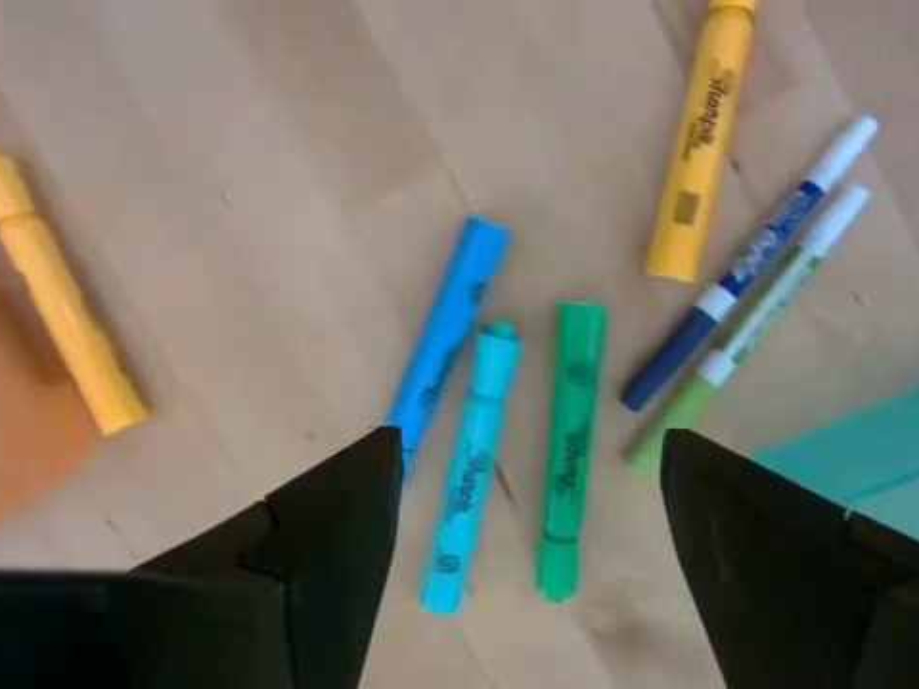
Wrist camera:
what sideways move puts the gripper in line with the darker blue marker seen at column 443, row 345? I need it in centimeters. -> left by 2.0 cm
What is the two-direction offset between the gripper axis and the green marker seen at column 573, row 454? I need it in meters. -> right by 0.030 m, down by 0.063 m
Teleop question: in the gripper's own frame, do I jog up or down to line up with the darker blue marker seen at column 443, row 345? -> down
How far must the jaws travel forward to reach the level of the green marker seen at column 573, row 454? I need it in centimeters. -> 11.4 cm
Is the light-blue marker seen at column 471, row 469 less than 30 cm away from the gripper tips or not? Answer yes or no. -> yes
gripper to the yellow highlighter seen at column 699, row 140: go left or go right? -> right
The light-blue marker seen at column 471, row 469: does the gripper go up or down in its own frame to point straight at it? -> down
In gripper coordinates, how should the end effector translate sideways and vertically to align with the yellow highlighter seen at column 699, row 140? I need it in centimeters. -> right by 7.1 cm, up by 5.1 cm
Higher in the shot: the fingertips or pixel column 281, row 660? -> the fingertips
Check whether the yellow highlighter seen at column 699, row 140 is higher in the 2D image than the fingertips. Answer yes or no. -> yes
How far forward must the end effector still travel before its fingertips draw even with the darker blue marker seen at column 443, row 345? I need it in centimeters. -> 12.5 cm
